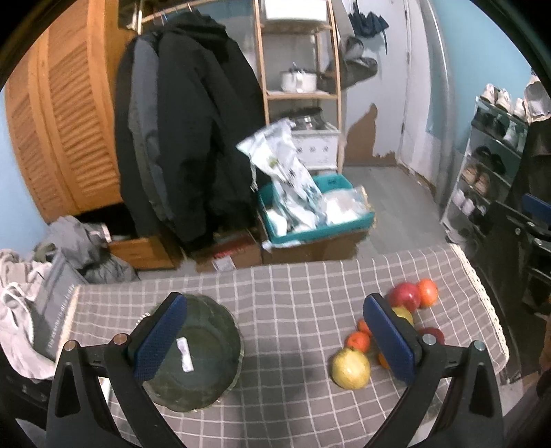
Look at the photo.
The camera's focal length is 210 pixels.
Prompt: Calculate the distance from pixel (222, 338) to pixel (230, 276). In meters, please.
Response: Estimated: 0.145 m.

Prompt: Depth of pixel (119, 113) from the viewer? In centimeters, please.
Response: I'd say 43.9 cm.

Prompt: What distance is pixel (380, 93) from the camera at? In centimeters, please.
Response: Depth: 128.2 cm.

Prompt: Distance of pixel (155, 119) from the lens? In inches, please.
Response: It's 17.9 in away.

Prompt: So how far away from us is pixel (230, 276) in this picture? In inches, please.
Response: It's 18.2 in away.

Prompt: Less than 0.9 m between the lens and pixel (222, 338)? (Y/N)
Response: Y

